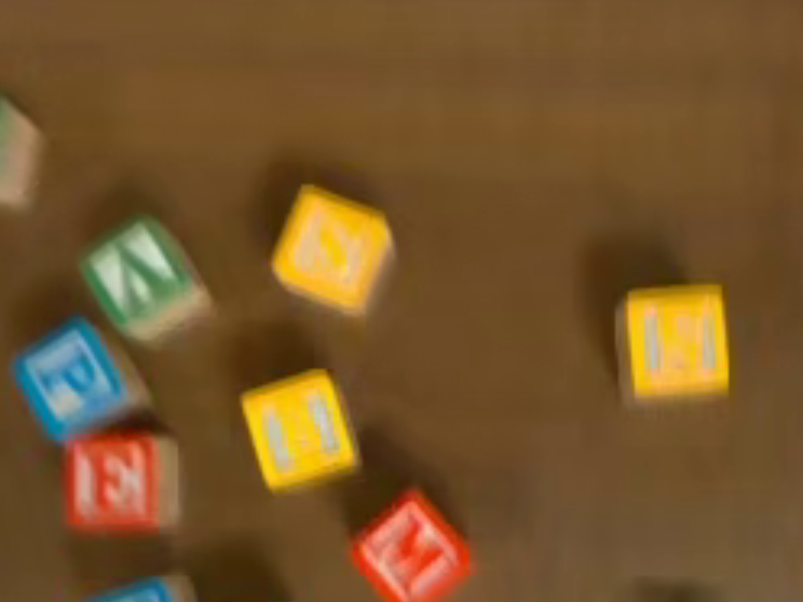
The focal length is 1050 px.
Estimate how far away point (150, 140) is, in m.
0.393
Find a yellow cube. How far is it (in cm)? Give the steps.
Location: (305, 445)
Edges: (284, 379), (315, 481)
Size in the image = sqrt((315 - 284)^2 + (481 - 379)^2) = 107 px
Actual size ≈ 3.5 cm
Distance from the camera = focal length * actual size / size in the image = 1050 * 3.5 / 107 = 34.3 cm
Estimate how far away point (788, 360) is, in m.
0.361
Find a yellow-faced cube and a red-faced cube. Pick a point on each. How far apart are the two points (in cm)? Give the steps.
Yellow-faced cube: pixel (671, 318), depth ≈ 33.5 cm
Red-faced cube: pixel (412, 558), depth ≈ 33.5 cm
Difference in the image plane ≈ 11.2 cm
Depth difference = 33.5 - 33.5 = 0.0 cm
Straight-line distance = sqrt(difference in the image plane^2 + depth difference^2) = sqrt(11.2^2 + 0.0^2) = 11.2 cm
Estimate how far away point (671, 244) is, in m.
0.370
